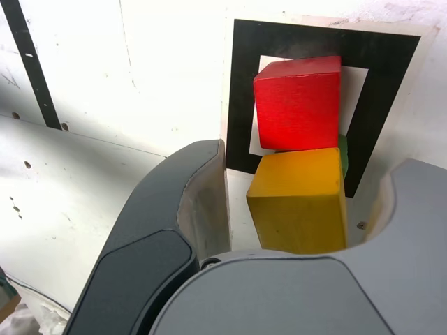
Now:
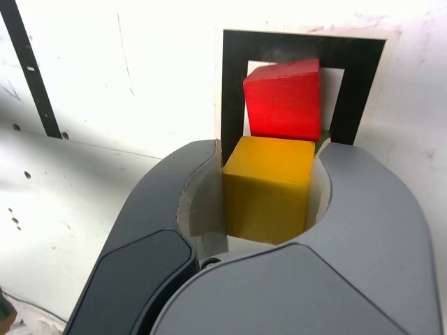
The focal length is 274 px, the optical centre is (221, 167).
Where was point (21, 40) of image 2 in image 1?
[18, 24]
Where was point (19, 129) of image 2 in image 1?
[18, 118]
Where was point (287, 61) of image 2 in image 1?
[304, 58]
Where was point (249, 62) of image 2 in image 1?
[261, 57]
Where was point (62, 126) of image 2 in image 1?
[62, 117]
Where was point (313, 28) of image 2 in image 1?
[336, 21]
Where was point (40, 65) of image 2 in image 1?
[38, 51]
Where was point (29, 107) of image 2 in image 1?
[28, 95]
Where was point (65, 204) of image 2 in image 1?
[65, 196]
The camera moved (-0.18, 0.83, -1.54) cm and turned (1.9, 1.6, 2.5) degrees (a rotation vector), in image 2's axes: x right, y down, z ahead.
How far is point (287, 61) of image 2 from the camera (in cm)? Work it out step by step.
In image 1: (304, 58)
Lens distortion: small
Without the rotation = (304, 58) rotated by (-1.9, -1.6, -2.5) degrees = (290, 66)
Shift in y = 66 − 61 = 5 px, too small to triangulate
Estimated depth ≈ 17.6 cm
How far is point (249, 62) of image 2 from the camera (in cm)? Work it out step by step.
In image 1: (261, 57)
Lens distortion: small
Without the rotation = (261, 57) rotated by (-1.9, -1.6, -2.5) degrees = (248, 66)
Shift in y = 66 − 62 = 4 px, too small to triangulate
Estimated depth ≈ 18.3 cm
